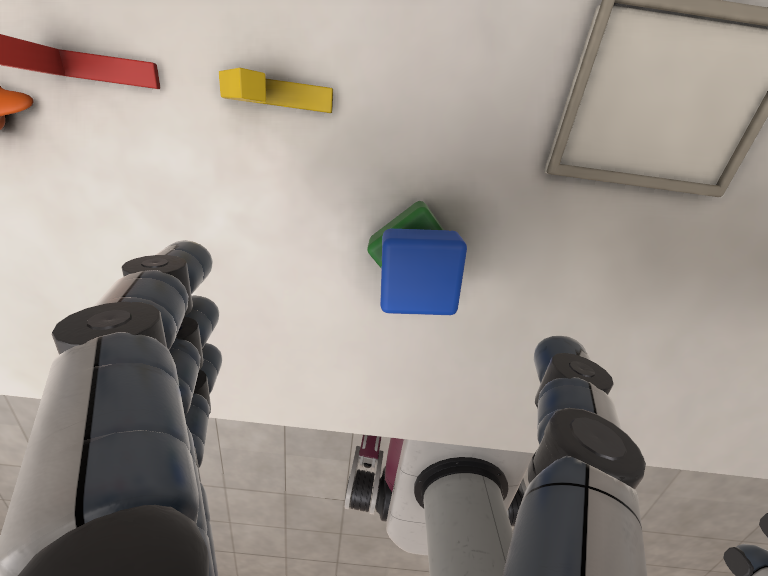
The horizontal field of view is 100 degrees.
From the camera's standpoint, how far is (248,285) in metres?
0.26

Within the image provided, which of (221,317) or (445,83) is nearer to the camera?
(445,83)

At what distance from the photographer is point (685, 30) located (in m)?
0.18

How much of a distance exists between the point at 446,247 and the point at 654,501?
216.1 centimetres

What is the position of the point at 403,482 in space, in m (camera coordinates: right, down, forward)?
(0.042, 0.419, 0.689)

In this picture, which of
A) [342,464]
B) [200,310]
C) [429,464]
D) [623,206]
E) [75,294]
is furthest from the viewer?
[342,464]

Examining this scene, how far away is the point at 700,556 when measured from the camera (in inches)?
68.97

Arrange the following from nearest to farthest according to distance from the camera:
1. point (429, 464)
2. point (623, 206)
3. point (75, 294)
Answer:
point (623, 206)
point (75, 294)
point (429, 464)

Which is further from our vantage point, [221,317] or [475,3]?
[221,317]

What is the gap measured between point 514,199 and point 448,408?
0.20m

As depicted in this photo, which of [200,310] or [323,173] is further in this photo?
[323,173]

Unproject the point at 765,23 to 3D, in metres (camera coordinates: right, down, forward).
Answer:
(0.209, -0.145, 0.175)

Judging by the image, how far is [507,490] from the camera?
669 millimetres

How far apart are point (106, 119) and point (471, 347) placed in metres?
0.32

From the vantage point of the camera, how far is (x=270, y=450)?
147.5 cm

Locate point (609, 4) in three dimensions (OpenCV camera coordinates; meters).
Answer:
(0.122, -0.153, 0.173)

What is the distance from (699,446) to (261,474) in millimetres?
1698

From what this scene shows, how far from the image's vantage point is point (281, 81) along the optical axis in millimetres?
198

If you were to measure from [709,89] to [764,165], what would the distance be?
0.242 ft

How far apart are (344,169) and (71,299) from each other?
262mm

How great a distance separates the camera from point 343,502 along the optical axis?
5.344 feet

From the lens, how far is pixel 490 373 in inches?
11.66

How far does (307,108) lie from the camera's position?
8.03 inches
